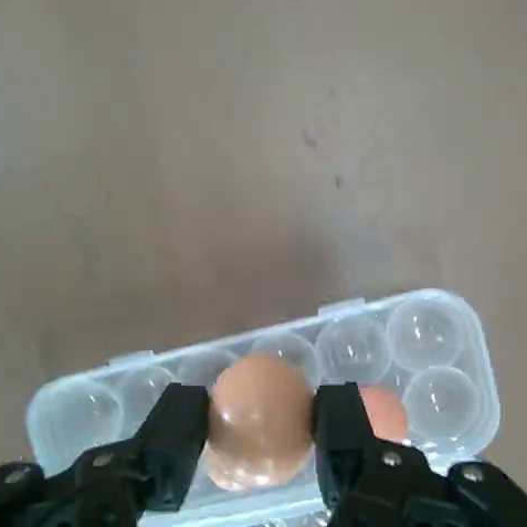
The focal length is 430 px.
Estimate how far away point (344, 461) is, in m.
0.104
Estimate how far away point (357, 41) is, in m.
0.295
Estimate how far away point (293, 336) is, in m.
0.282
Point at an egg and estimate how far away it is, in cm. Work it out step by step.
Location: (259, 444)
Endpoints: (209, 419), (310, 422)
Apparent span = sqrt((310 - 209)^2 + (422 - 419)^2) = 101 px
True span ≈ 3.1 cm
Depth = focal length * true span / apparent span = 430 * 3.1 / 101 = 13.2 cm
